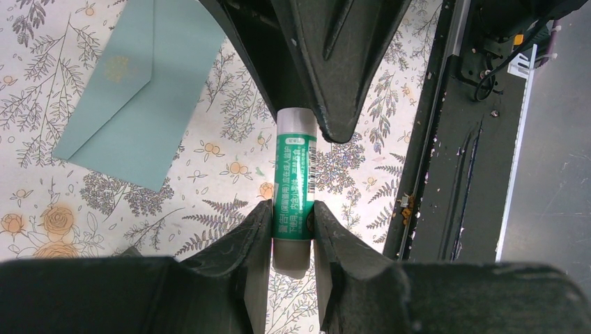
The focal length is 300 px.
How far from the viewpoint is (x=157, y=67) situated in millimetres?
331

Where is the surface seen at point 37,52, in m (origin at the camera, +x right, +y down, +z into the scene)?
(-0.270, -0.123, 0.310)

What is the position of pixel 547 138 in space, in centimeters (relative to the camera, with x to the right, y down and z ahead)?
(35.4, -4.5, 41.9)

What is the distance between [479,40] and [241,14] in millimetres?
396

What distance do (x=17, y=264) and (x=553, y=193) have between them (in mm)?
543

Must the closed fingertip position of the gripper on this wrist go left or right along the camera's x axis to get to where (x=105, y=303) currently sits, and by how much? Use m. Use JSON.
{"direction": "left", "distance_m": 0.018}

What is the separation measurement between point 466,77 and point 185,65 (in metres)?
0.356

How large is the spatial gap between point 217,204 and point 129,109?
0.139m

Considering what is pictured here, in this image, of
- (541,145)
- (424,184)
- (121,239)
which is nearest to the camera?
(121,239)

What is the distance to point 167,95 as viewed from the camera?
0.330 metres

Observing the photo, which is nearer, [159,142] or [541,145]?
[159,142]

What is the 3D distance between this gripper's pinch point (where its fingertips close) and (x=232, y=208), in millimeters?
197

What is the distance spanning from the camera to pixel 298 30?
108 millimetres

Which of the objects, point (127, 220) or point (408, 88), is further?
point (408, 88)

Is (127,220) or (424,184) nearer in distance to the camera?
(127,220)

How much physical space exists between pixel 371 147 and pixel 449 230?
146 millimetres

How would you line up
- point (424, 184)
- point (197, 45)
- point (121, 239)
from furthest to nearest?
point (424, 184)
point (197, 45)
point (121, 239)

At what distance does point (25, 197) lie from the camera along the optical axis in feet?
0.968

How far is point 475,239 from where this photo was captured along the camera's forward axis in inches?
15.02

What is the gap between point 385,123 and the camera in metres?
0.377

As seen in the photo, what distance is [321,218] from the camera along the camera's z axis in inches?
4.48

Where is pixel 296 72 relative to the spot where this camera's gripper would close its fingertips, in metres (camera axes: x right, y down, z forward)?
(0.002, -0.068, 0.001)

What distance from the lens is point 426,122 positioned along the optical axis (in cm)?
39.0

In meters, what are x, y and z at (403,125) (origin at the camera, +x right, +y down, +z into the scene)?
(0.136, -0.057, 0.382)

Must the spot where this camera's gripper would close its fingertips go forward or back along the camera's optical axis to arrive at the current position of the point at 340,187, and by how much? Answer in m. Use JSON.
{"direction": "forward", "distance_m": 0.208}

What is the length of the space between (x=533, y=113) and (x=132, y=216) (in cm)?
53.3

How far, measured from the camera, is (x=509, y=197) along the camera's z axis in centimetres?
39.8
